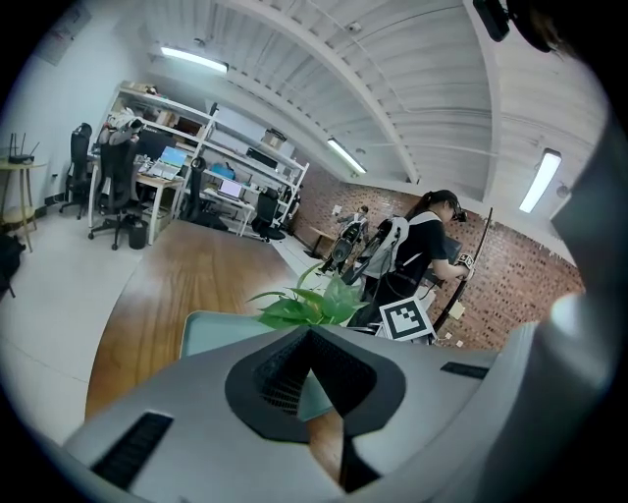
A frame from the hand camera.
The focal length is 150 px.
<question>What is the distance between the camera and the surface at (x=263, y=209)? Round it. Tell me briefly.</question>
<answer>That's 250 cm.</answer>
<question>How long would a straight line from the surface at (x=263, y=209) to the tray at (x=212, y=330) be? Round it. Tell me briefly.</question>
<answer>Looks like 248 cm.</answer>
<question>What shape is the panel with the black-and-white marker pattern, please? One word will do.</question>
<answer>Square</answer>
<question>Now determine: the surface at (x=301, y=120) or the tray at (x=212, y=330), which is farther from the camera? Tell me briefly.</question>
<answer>It's the surface at (x=301, y=120).</answer>
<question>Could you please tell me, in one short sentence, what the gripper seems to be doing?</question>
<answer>The gripper seems to be reaching towards a green leafy plant.</answer>
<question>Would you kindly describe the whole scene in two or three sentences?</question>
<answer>A gripper is held over a wooden table with a green leafy plant and a pale green tray-like object near its jaws. Behind it is a bright office with desks, black chairs, laptops and white shelving. On the right, a person in dark clothing stands near a brick wall, with a black-and-white marker in front of them.</answer>
